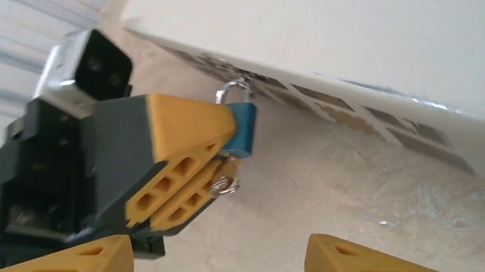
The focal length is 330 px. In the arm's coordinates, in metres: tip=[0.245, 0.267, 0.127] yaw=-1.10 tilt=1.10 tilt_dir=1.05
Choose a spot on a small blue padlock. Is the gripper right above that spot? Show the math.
Small blue padlock: pixel (238, 147)
Going straight down, the gripper lands at: (384, 255)
Error right in the image ≈ -0.022 m
Error up in the image ≈ 0.045 m
Image right, in the arm's axes = (cos(yaw), sin(yaw)) = (cos(-1.10), sin(-1.10)) = (0.454, -0.891)
Image up, in the arm's axes = (-sin(yaw), cos(yaw)) = (0.891, 0.454)
Move = error right × image right + error up × image up = -0.022 × (0.454, -0.891) + 0.045 × (0.891, 0.454) = (0.030, 0.040) m
Target = tip + move = (0.245, 0.267) + (0.030, 0.040) = (0.275, 0.307) m
Distance to move = √(0.030² + 0.040²) = 0.050 m
Lined up (within 0.02 m)? 0.050 ≥ 0.02, so no
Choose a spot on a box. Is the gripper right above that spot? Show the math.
Box: pixel (358, 31)
Going straight down, the gripper lands at: (384, 255)
Error right in the image ≈ 0.043 m (measured in the arm's xy plane; from this camera angle, the point appears left of the landing spot)
Error up in the image ≈ 0.062 m
Image right, in the arm's axes = (cos(yaw), sin(yaw)) = (cos(-1.10), sin(-1.10)) = (0.454, -0.891)
Image up, in the arm's axes = (-sin(yaw), cos(yaw)) = (0.891, 0.454)
Move = error right × image right + error up × image up = 0.043 × (0.454, -0.891) + 0.062 × (0.891, 0.454) = (0.075, -0.010) m
Target = tip + move = (0.245, 0.267) + (0.075, -0.010) = (0.320, 0.257) m
Distance to move = √(0.075² + (-0.010)²) = 0.076 m
Lined up (within 0.02 m)? 0.076 ≥ 0.02, so no
